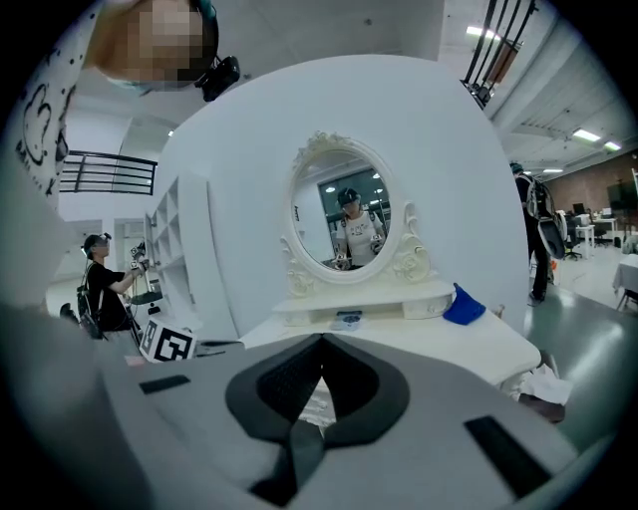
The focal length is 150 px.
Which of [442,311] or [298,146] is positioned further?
[298,146]

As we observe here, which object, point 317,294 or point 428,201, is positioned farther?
point 317,294

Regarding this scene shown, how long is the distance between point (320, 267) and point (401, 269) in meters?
0.349

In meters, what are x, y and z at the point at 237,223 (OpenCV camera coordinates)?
(-0.546, -0.228, 0.908)

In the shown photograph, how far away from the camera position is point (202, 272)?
914 millimetres

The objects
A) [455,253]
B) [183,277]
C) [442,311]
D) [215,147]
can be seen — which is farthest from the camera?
[183,277]

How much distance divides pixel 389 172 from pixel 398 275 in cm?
41.9

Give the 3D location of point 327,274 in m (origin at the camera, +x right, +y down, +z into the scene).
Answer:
(0.032, 0.075, 0.679)

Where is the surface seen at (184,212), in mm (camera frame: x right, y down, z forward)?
(-968, -325, 837)

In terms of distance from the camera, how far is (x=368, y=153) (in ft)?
1.786

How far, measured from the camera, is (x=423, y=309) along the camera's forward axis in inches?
17.27

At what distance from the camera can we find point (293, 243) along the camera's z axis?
0.721 metres

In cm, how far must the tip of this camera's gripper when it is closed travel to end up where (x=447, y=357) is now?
39.0

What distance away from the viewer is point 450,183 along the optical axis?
0.463m

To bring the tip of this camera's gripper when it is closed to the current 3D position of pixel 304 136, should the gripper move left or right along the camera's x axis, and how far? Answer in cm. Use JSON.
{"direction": "left", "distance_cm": 7.7}

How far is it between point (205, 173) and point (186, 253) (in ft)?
2.447

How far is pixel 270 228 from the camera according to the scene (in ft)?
2.632

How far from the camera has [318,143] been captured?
23.63 inches

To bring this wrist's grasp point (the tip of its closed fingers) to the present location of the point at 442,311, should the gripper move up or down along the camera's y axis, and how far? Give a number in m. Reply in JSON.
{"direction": "down", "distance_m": 0.128}

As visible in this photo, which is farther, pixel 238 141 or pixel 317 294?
pixel 238 141

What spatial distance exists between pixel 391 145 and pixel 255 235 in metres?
0.839

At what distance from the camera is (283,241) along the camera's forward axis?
739 mm

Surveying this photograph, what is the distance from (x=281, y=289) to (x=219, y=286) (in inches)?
23.04

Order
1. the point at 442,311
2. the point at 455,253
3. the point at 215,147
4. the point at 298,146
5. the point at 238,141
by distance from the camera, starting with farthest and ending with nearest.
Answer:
the point at 215,147 → the point at 238,141 → the point at 298,146 → the point at 455,253 → the point at 442,311

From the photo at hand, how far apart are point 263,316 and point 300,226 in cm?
62.1

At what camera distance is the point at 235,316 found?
1.028 metres

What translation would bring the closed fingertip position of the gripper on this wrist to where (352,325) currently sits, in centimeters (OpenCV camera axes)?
(12.9, 20.5, 43.6)
